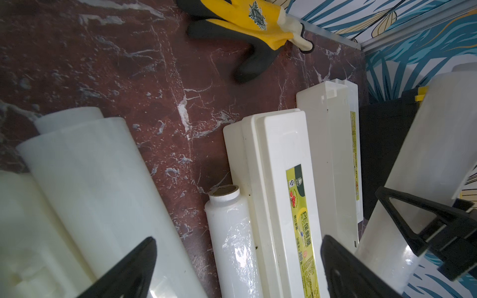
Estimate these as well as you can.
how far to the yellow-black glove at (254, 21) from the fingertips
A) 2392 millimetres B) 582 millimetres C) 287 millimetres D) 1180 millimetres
C)
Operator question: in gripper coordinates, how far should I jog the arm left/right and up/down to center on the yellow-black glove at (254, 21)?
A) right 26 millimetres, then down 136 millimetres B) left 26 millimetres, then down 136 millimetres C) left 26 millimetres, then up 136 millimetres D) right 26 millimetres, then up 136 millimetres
D)
